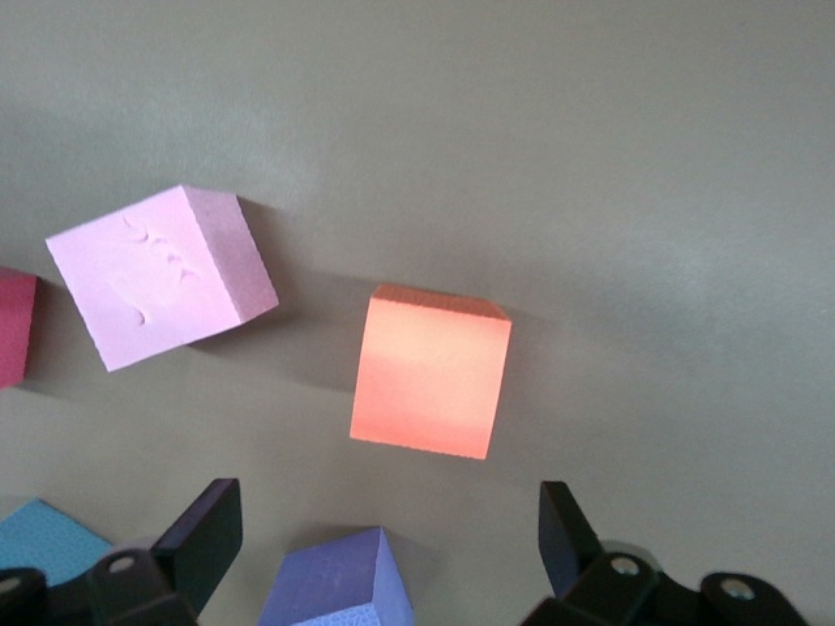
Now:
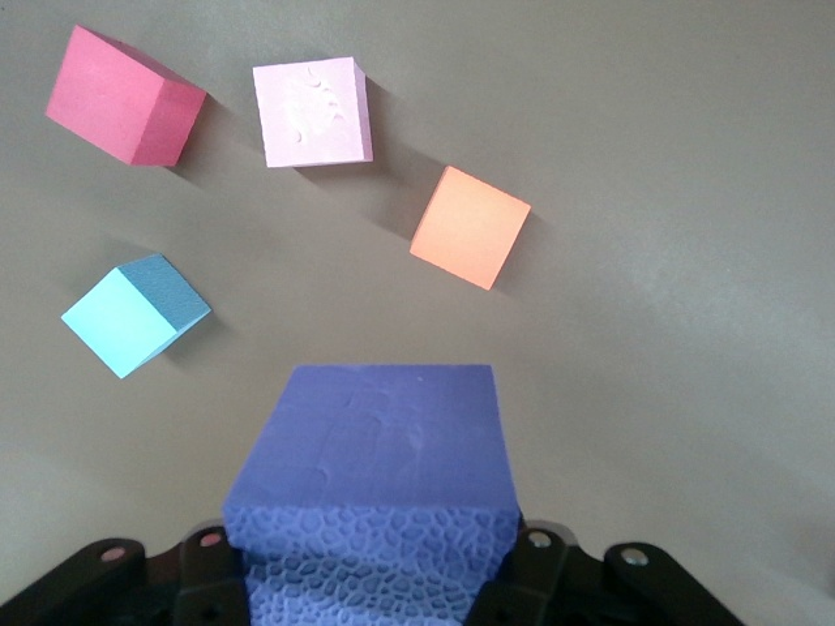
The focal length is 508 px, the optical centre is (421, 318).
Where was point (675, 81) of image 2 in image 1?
[664, 80]
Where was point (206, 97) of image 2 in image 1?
[38, 282]
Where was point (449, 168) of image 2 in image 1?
[375, 301]
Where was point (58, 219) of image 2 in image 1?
out of view
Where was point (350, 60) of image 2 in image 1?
[179, 191]
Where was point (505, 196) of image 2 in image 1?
[469, 317]
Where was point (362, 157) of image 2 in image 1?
[237, 320]
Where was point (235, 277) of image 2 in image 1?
[143, 502]
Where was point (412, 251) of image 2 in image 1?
[354, 434]
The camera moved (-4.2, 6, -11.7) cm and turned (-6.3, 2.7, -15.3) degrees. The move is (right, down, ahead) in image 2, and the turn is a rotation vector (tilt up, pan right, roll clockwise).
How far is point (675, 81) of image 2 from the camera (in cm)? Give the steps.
In image 1: (664, 80)
Lens distortion: small
Corrected for the turn = (664, 80) rotated by (6.3, -2.7, 15.3) degrees = (710, 89)
Shift in x = 710 - 675 = 35 px
Pixels from centre = 710 - 421 = 289 px
Depth = (focal length * move right - pixels from centre * move ahead) / shift = (508 * (-4.2) - 289 * (-11.7)) / 35 = (-2133.6 - (-3381.3)) / 35 = 1247.7 / 35 = 35.6 cm
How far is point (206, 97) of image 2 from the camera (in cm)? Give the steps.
In image 1: (38, 282)
Lens distortion: small
Corrected for the turn = (38, 282) rotated by (6.3, -2.7, 15.3) degrees = (21, 113)
Shift in x = 21 - 206 = -185 px
Pixels from centre = 21 - 421 = -400 px
Depth = (focal length * move right - pixels from centre * move ahead) / shift = (508 * (-4.2) - (-400) * (-11.7)) / (-185) = (-2133.6 - 4680) / (-185) = -6813.6 / (-185) = 36.8 cm
